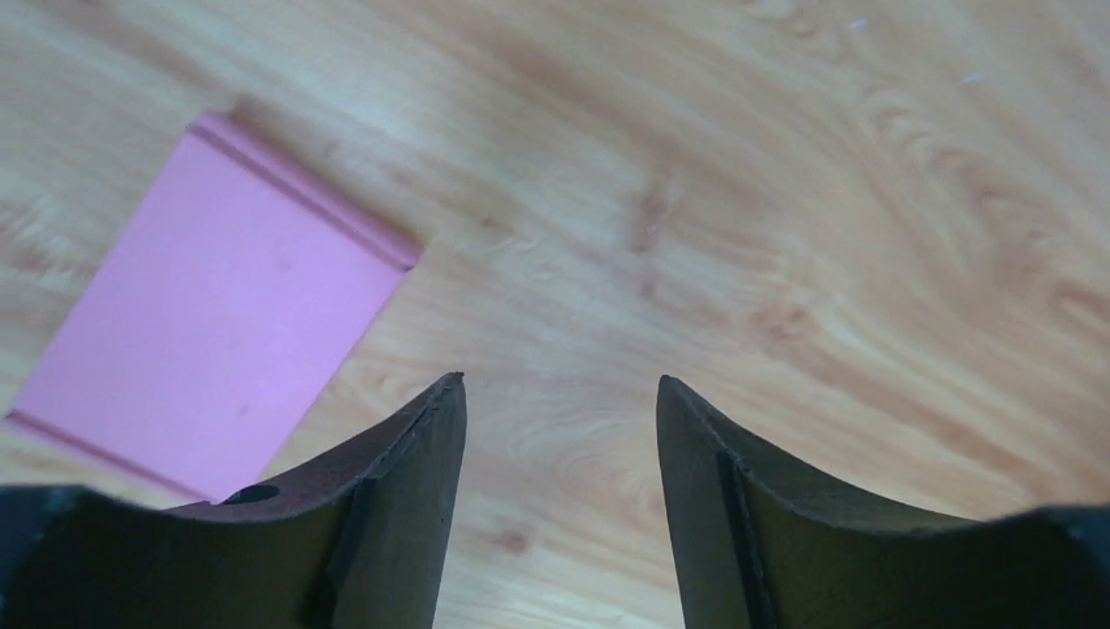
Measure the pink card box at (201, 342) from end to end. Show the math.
Actual size ≈ 12.8 cm
Endpoints: (117, 469), (313, 178)
Size in the image = √((313 - 117)² + (469 - 178)²) = 351 px
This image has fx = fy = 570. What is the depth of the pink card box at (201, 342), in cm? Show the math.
Distance from the camera = focal length · actual size / size in the image = 570 · 12.8 / 351 = 20.8 cm
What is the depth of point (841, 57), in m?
0.237
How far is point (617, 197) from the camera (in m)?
0.237
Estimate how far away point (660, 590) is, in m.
0.311
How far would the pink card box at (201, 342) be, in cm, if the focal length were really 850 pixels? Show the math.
Distance from the camera = focal length · actual size / size in the image = 850 · 12.8 / 351 = 31.0 cm
